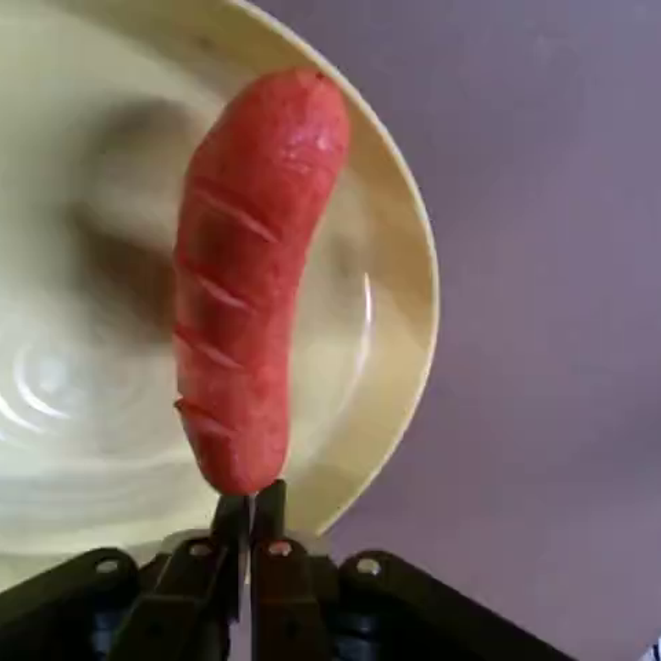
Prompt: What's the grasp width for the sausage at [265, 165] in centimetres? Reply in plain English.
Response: In reality, the sausage at [265, 165] is 2.3 cm wide.

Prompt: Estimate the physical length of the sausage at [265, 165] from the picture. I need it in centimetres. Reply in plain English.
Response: Based on the photo, the length of the sausage at [265, 165] is estimated at 8.2 cm.

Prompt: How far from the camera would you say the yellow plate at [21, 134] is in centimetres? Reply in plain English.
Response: From the lens, the yellow plate at [21, 134] is about 10.5 cm away.

